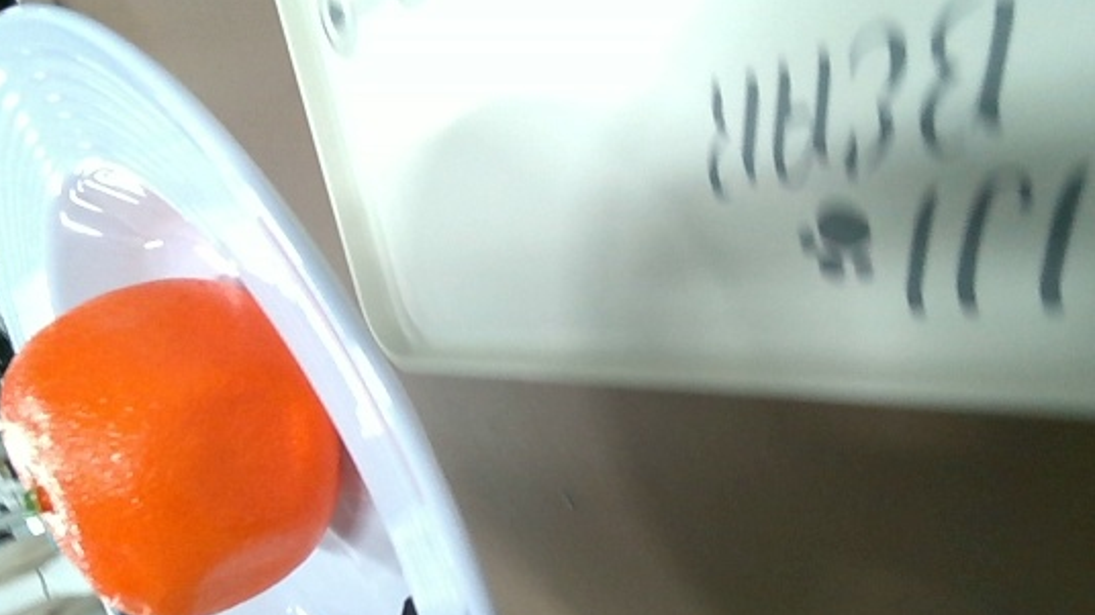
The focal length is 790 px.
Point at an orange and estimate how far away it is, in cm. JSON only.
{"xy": [170, 438], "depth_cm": 14.3}
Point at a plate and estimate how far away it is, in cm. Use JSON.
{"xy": [111, 184], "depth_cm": 17.2}
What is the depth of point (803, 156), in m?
0.203
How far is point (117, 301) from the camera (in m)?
0.157
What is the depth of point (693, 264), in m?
0.243
